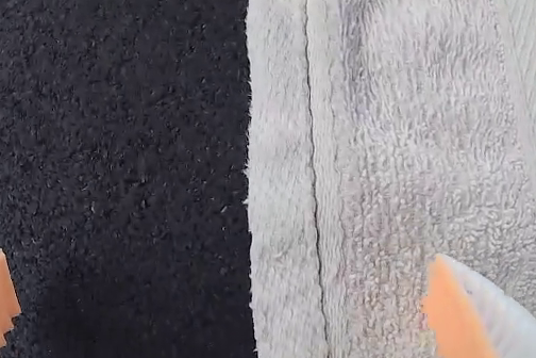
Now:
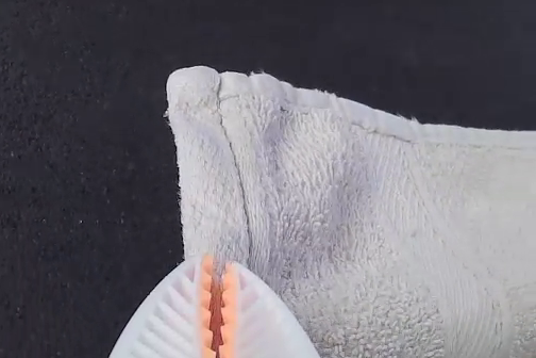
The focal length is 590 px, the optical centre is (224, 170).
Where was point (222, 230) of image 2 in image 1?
moved
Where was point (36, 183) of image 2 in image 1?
[136, 269]
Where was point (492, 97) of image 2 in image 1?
out of view
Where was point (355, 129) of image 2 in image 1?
moved
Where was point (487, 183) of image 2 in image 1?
out of view
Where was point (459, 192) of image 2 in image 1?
out of view
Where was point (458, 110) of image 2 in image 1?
out of view
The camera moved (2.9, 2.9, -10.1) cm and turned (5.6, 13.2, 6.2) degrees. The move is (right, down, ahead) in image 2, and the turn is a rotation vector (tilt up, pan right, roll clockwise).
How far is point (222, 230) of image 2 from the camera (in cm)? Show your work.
Same point in image 1: it moved, so can't triangulate
Estimated depth ~ 14.6 cm
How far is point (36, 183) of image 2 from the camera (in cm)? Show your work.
Same point in image 1: (136, 269)
Lens distortion: too large to triangulate
Estimated depth ~ 20.9 cm
